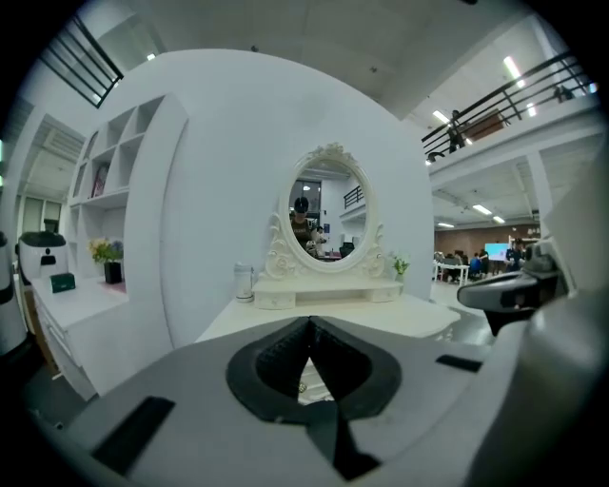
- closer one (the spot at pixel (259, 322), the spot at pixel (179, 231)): The spot at pixel (259, 322).
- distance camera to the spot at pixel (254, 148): 27.0 in.
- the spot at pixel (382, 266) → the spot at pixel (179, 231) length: 45.7 in.
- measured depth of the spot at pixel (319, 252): 29.4 in.
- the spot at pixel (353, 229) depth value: 31.3 in.
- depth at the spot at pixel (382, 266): 30.1 in.
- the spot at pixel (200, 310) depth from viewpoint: 25.4 in.
